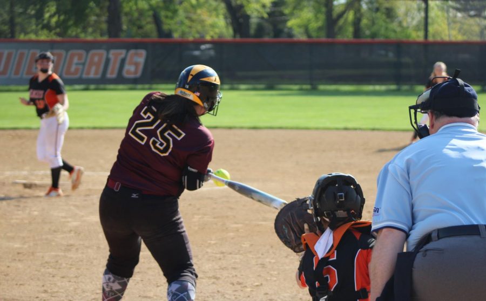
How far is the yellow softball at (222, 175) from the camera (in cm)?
952.3
